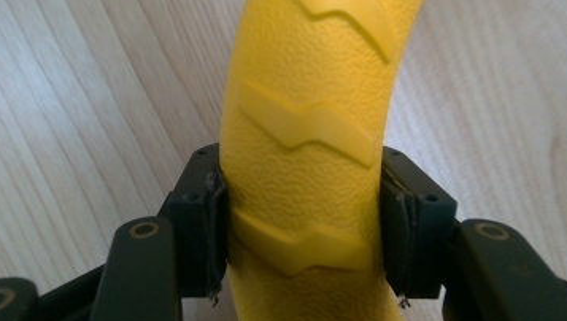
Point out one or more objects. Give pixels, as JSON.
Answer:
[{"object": "ring", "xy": [312, 80]}]

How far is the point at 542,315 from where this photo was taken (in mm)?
51

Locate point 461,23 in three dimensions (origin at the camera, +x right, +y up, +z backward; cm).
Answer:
(5.6, 4.3, -11.0)

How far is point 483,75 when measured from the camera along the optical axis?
11.2cm

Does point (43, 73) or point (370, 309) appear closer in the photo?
point (370, 309)

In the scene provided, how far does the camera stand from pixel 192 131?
0.113 metres

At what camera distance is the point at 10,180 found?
0.376 ft

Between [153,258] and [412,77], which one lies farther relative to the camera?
[412,77]

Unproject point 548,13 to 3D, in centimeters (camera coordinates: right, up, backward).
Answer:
(8.3, 4.6, -11.0)

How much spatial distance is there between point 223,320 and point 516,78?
12.5 centimetres

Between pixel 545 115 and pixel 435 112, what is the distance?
35 millimetres

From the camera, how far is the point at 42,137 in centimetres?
11.3

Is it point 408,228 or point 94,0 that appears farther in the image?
point 94,0

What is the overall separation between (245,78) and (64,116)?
85mm

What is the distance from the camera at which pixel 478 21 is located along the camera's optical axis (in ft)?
0.361

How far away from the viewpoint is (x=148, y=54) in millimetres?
110

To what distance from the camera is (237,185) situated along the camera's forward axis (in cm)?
6.9

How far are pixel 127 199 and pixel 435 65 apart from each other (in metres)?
0.111
